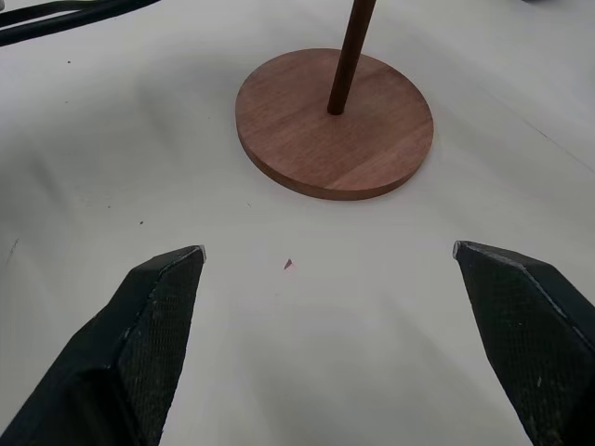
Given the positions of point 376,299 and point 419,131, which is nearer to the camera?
point 376,299

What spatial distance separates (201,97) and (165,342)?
219 millimetres

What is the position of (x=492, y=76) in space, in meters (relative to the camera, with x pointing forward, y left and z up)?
(0.293, -0.162, 0.119)

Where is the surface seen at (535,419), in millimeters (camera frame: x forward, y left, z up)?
(69, -46, -38)

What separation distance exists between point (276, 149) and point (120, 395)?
0.186 m

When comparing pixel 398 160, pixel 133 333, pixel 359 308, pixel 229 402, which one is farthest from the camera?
pixel 398 160

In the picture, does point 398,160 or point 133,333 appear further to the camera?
point 398,160

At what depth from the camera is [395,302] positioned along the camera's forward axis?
0.184 m

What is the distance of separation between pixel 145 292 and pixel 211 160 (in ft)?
0.563

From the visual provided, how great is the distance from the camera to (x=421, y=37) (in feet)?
1.025

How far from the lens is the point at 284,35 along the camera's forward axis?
0.982ft

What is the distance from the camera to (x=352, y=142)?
0.235 m

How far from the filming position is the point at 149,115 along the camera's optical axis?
24.5 cm

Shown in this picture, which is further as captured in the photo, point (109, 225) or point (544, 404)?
point (109, 225)

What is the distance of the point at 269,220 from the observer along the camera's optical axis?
0.212 metres

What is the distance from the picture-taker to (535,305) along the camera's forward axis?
6.9cm

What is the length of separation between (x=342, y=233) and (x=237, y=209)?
0.062 meters

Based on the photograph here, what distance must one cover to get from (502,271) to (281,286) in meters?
0.122

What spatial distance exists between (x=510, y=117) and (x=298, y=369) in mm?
243

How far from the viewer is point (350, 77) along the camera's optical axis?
8.87 inches

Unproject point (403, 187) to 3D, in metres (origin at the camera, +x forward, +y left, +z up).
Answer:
(0.231, -0.070, 0.023)

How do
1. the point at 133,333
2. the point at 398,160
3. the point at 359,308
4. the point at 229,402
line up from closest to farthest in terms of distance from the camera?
the point at 133,333 → the point at 229,402 → the point at 359,308 → the point at 398,160

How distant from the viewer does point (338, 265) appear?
0.655 feet
